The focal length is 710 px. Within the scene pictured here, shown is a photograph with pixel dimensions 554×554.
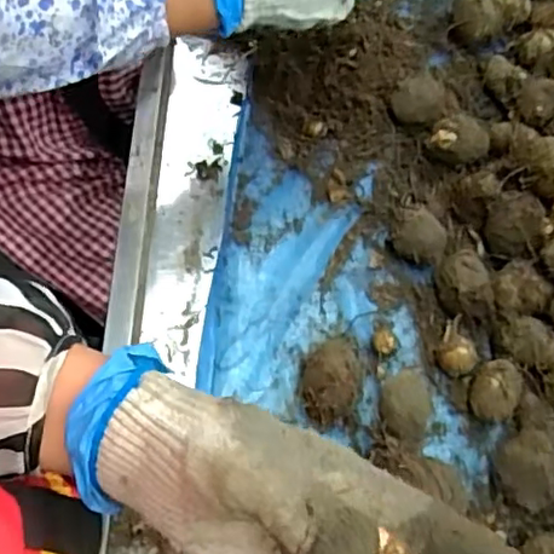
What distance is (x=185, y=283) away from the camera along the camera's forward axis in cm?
53.7

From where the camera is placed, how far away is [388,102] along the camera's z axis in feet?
1.99

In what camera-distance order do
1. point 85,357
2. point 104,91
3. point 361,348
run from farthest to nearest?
point 104,91, point 361,348, point 85,357

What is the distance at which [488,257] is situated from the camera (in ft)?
1.81

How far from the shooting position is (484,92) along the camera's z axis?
63.9 cm

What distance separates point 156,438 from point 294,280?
26.6 centimetres

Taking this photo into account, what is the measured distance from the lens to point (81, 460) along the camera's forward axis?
1.005 ft

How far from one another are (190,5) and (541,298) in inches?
12.32

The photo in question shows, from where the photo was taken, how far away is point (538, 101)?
58.8 cm

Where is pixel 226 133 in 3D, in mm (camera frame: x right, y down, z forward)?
(-44, -122, 607)

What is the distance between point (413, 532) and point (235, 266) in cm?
29.6

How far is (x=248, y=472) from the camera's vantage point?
266 millimetres

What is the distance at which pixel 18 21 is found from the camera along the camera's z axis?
39.9 centimetres

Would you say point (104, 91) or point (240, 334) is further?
point (104, 91)

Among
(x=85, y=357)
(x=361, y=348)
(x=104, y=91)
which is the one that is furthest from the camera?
(x=104, y=91)

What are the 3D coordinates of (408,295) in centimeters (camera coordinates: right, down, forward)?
(9.9, 1.5, 55.0)

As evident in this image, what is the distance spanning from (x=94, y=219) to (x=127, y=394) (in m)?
0.34

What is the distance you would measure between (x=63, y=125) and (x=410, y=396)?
35.6cm

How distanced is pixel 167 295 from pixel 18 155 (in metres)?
0.18

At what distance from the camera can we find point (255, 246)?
55.4 cm

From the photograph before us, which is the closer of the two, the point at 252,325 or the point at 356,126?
the point at 252,325

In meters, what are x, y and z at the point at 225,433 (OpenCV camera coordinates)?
(-0.021, 0.063, 0.281)

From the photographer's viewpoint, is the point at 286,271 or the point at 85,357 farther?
the point at 286,271
